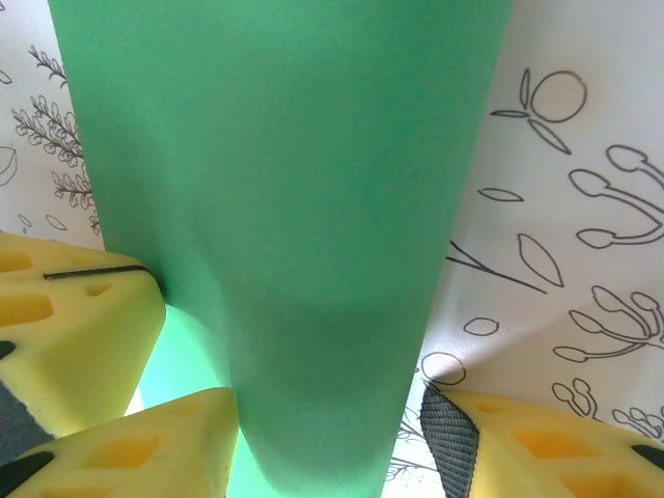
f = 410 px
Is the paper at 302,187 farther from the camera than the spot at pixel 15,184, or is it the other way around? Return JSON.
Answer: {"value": "spot at pixel 15,184"}
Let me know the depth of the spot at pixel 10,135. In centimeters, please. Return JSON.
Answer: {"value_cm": 10.1}
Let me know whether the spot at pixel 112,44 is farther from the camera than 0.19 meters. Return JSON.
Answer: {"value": false}
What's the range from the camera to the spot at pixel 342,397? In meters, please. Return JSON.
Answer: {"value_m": 0.083}
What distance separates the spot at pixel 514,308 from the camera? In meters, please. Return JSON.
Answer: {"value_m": 0.073}
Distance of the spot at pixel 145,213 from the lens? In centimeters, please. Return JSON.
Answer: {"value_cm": 9.1}
